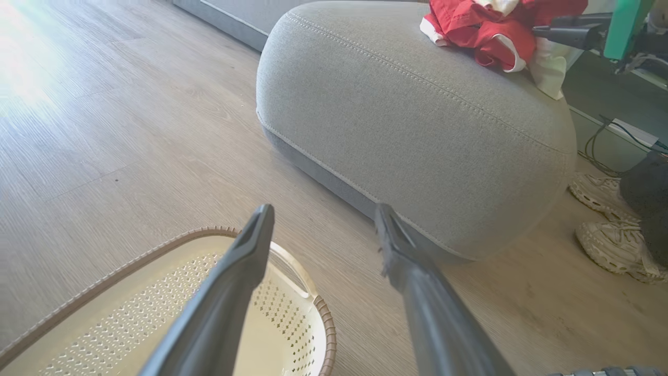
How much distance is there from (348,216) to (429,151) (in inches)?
10.60

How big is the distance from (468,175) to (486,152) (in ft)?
0.131

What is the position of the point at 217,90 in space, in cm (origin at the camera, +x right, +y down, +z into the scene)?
(-36.4, -28.9, 81.1)

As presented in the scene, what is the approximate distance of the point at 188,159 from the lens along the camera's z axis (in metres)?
0.583

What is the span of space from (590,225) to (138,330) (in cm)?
112.8

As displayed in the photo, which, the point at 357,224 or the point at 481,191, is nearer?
the point at 481,191

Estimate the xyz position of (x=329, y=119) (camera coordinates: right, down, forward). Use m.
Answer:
(-0.004, -0.108, 0.457)

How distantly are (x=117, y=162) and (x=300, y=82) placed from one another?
0.423m

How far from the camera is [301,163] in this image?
57.4 centimetres

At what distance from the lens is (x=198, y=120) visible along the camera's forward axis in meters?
0.686

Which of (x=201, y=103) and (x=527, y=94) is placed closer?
(x=527, y=94)

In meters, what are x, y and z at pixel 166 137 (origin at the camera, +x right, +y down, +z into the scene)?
(-0.401, -0.105, 0.613)

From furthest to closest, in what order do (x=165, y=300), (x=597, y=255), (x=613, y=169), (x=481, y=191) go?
(x=613, y=169)
(x=597, y=255)
(x=481, y=191)
(x=165, y=300)

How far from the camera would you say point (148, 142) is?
584mm

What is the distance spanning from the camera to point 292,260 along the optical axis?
0.299 meters

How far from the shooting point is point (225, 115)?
2.397 ft

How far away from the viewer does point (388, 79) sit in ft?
1.267

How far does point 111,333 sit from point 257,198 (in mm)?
322

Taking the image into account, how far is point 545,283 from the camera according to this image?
0.617 meters

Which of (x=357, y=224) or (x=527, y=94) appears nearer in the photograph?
(x=527, y=94)

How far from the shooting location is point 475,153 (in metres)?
0.357

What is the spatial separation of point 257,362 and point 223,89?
0.768m

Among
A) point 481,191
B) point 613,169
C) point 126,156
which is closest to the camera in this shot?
point 481,191
